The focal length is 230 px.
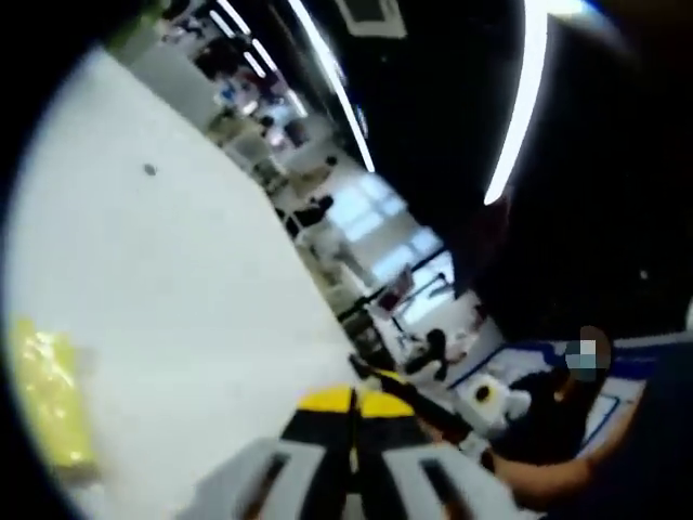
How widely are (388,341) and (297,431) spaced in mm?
815

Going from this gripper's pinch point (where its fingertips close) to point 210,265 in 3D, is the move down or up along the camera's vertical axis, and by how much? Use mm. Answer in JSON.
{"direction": "up", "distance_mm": 75}

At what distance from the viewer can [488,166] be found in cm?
226.5

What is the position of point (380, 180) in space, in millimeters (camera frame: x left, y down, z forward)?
(-551, -2256, 4774)

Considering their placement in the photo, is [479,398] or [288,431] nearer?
[288,431]

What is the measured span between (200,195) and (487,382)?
64.8cm

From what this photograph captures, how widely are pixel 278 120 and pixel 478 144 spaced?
434.0cm

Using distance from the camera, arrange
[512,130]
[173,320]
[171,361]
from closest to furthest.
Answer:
[171,361] → [173,320] → [512,130]

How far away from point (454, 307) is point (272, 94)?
458.4 centimetres

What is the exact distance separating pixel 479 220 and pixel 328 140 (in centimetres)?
552.0

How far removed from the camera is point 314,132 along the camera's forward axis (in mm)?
4786

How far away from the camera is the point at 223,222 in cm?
45.6

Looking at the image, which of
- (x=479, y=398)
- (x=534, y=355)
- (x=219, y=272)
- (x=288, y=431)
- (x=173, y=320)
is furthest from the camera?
(x=534, y=355)

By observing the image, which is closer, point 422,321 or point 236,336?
point 236,336

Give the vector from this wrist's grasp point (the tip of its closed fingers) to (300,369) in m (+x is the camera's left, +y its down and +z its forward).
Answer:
(0.100, 0.114, 0.262)

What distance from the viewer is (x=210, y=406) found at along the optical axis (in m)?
0.172

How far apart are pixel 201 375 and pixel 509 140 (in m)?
2.139

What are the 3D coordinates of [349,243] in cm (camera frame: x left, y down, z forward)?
(14.4, -75.9, 462.8)

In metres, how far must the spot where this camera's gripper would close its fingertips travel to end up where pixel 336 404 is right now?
0.036

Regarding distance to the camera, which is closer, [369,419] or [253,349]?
[369,419]

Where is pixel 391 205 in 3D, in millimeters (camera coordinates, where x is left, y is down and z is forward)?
(-753, -1601, 4642)

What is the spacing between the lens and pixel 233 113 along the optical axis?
212.5 centimetres

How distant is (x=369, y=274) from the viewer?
4439 millimetres

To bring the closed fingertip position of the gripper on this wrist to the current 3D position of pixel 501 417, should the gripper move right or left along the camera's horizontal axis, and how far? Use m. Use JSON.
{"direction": "right", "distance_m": 0.172}

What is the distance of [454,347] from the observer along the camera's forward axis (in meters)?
1.988

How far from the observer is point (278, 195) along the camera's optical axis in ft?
10.915

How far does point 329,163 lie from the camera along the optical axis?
3235 mm
